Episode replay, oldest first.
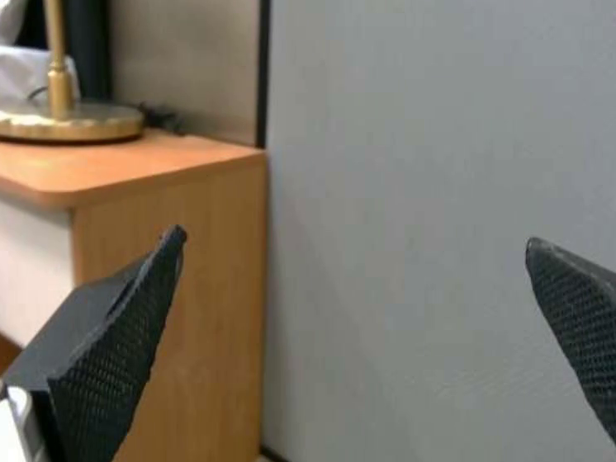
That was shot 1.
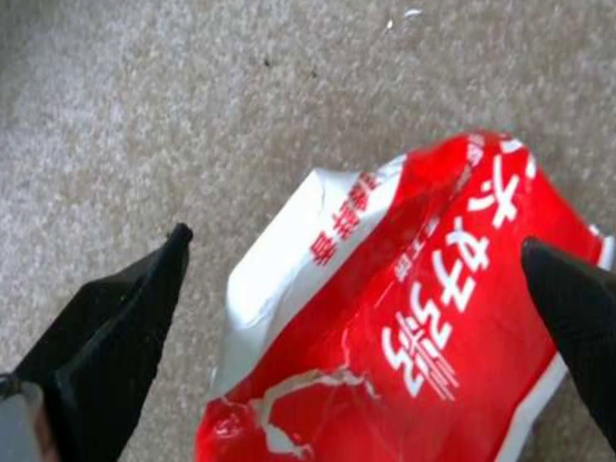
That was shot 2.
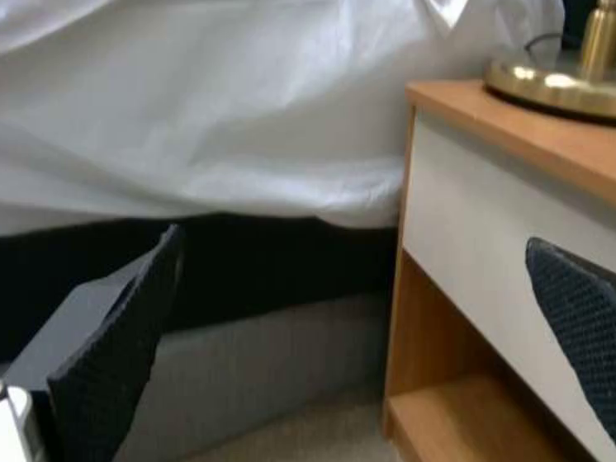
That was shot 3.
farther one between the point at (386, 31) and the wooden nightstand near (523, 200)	point at (386, 31)
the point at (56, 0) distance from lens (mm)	382
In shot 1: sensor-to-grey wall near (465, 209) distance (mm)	501
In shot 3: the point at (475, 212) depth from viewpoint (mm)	377
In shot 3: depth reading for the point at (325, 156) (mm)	507
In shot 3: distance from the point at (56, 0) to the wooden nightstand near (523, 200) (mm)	429
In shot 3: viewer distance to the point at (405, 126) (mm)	518
